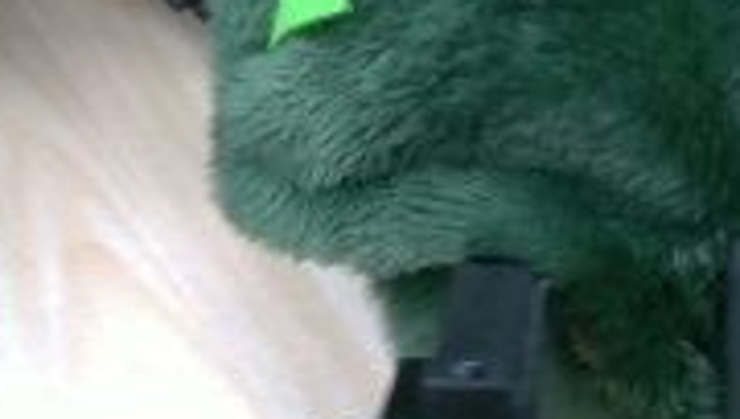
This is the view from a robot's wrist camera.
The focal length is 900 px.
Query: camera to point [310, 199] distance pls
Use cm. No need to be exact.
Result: 12 cm
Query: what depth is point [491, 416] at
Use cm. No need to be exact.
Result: 7 cm
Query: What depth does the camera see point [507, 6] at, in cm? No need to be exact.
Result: 11 cm
